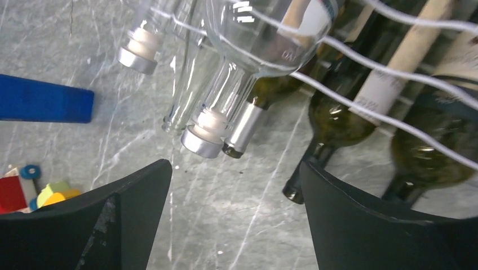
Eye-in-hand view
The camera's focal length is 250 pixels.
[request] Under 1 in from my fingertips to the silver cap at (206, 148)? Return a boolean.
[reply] False
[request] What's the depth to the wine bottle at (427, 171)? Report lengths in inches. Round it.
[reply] ~9 in.
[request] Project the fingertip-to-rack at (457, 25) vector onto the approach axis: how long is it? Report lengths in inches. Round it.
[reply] ~4 in.
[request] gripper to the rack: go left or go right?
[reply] Right.
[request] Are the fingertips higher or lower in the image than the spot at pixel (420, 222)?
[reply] Higher.
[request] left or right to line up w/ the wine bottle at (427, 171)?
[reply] Right.
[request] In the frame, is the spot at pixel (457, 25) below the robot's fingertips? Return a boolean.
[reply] False.
